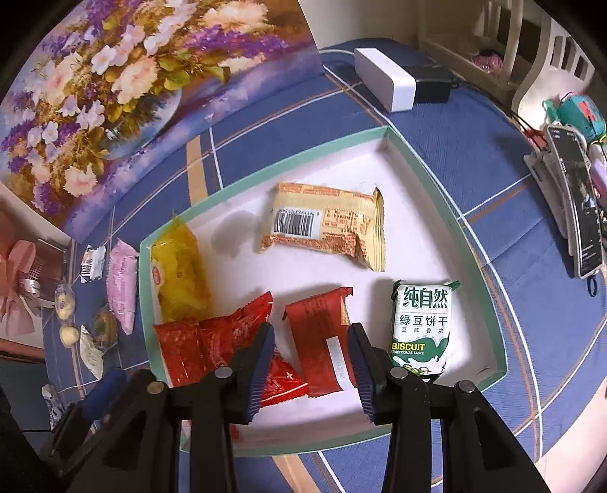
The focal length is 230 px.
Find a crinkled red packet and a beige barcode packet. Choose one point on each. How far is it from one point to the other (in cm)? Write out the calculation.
Crinkled red packet: at (228, 330), depth: about 16.9 cm
Beige barcode packet: at (323, 228), depth: about 15.9 cm
Difference in the image plane: about 10.5 cm
Depth difference = 16.9 - 15.9 = 1.0 cm
Straight-line distance = sqrt(difference in the image plane^2 + depth difference^2) = sqrt(10.5^2 + 1.0^2) = 10.5 cm
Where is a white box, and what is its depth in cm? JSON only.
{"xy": [387, 80], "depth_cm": 18.2}
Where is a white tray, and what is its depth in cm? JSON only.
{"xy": [304, 273], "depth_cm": 19.3}
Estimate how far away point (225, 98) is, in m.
0.255
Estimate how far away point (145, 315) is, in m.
0.196
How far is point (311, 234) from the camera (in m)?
0.163
